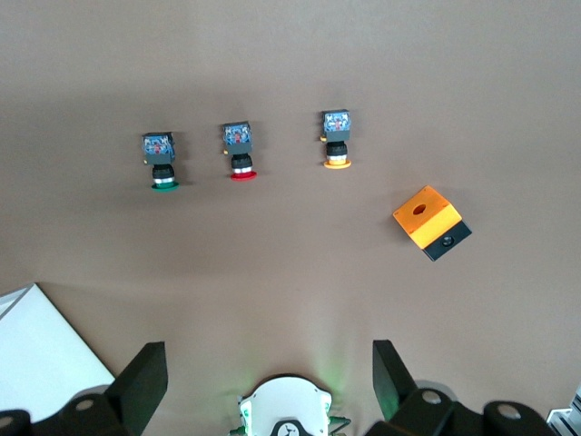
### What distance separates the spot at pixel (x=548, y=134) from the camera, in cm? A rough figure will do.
53 centimetres

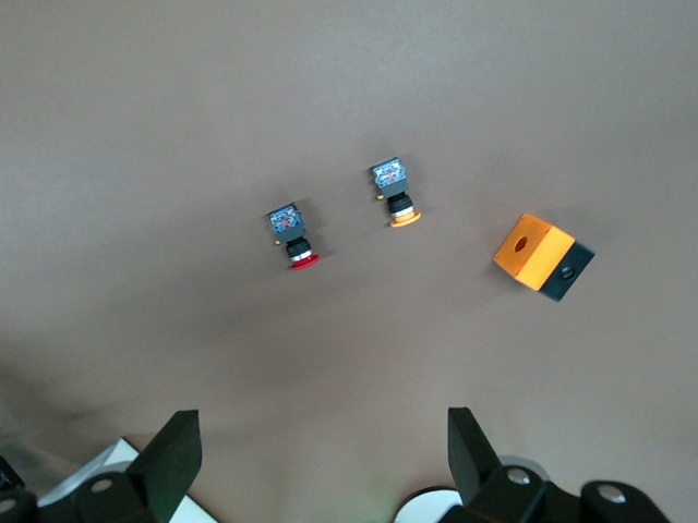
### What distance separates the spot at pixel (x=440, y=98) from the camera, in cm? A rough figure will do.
49 centimetres

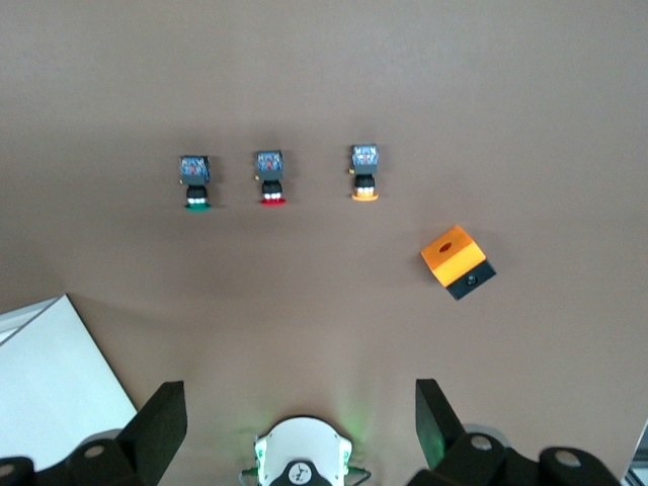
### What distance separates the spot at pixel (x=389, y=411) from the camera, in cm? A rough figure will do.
75 centimetres

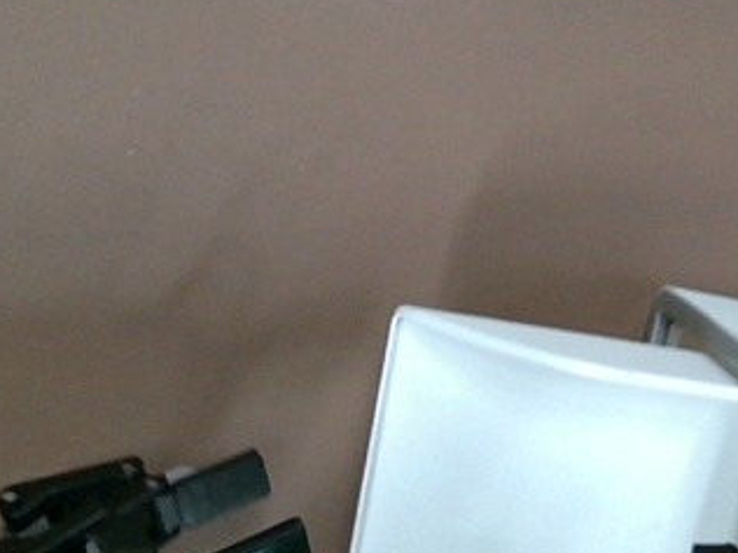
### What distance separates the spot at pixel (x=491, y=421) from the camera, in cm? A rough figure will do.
39 centimetres

